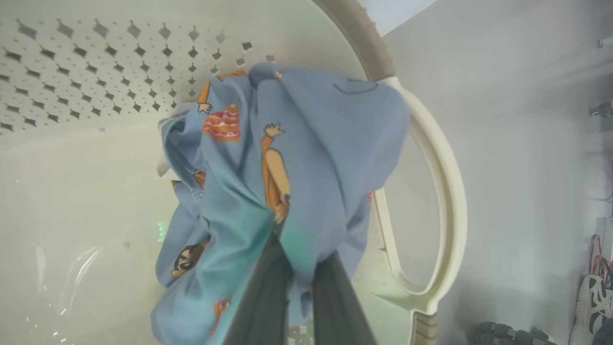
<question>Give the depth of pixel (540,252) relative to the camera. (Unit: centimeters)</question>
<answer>40.8 cm.</answer>
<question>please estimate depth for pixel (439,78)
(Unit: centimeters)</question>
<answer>38.8 cm.</answer>
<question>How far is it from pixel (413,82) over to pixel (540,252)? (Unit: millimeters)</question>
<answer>390 mm.</answer>
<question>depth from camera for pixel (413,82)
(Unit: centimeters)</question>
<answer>35.1 cm.</answer>
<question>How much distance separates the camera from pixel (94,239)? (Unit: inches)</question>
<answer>6.8 in.</answer>
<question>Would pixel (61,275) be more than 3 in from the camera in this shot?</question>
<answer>Yes.</answer>
